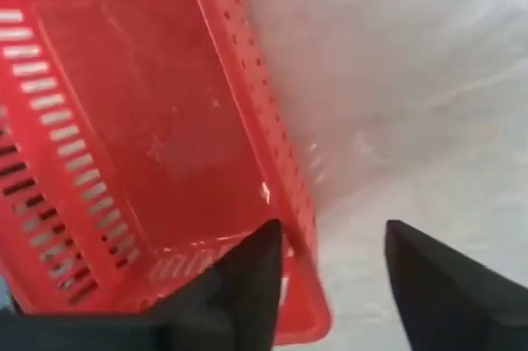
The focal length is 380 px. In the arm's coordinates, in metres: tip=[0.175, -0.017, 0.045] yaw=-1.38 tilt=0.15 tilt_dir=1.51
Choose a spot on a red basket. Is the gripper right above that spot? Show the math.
Red basket: at (109, 152)
Spot straight below the gripper: (347, 156)
Gap right in the picture ≈ -0.120 m
Gap up in the picture ≈ 0.002 m
Picture right, in the arm's axes = (cos(yaw), sin(yaw)) = (cos(-1.38), sin(-1.38)) = (0.190, -0.982)
Picture up, in the arm's axes = (-sin(yaw), cos(yaw)) = (0.982, 0.190)
Move = gap right × picture right + gap up × picture up = -0.120 × (0.190, -0.982) + 0.002 × (0.982, 0.190) = (-0.021, 0.118) m
New position = tip + move = (0.175, -0.017) + (-0.021, 0.118) = (0.154, 0.101) m
Distance to move = √((-0.021)² + 0.118²) = 0.120 m
Lined up (within 0.02 m)? 0.120 ≥ 0.02, so no
